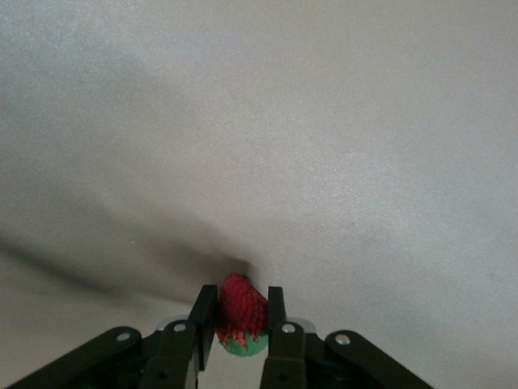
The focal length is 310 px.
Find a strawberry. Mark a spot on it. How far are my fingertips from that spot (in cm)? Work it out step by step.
Where the fingertips would meet: at (241, 316), depth ~ 16.4 cm
Strawberry: at (244, 307), depth ~ 14.6 cm
Forward = object depth - fingertip depth = 14.6 - 16.4 = -1.8 cm
Right of the fingertips ~ 0.2 cm
Down from the fingertips ~ -1.1 cm
Straight-line distance = sqrt(forward**2 + right**2 + down**2) = sqrt((-1.8)**2 + 0.2**2 + (-1.1)**2) = 2.1 cm
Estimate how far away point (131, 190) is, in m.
0.151
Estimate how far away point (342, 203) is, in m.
0.172
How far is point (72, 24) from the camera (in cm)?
13.4
